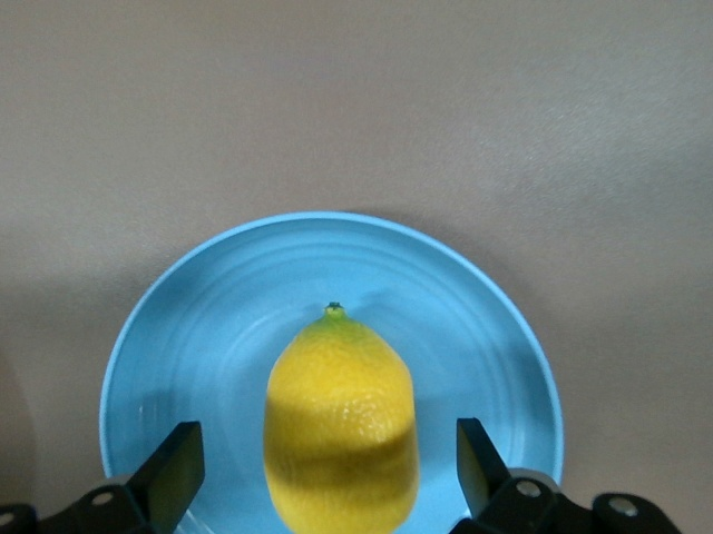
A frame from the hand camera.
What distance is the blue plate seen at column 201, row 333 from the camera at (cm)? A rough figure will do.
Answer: About 20 centimetres.
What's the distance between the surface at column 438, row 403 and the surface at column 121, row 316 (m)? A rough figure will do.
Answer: Roughly 0.16 metres in a straight line.
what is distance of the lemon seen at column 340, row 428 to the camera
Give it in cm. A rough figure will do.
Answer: The depth is 14 centimetres.
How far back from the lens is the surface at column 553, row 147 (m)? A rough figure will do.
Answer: It's roughly 0.19 metres from the lens.
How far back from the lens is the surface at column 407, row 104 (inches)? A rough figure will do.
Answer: The surface at column 407, row 104 sits about 7 inches away.
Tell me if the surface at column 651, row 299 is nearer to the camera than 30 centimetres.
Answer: yes
